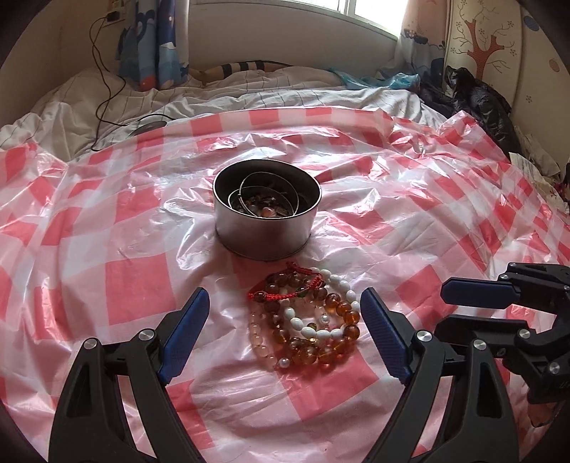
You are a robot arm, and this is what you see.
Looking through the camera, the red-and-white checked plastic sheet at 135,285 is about 0.135m away.
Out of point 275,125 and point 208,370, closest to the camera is point 208,370.
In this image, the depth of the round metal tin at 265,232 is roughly 0.171m.
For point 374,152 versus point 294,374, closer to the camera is point 294,374.
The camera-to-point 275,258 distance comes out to 0.191m.
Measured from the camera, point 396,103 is 0.631m away.
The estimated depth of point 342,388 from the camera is 0.110m.
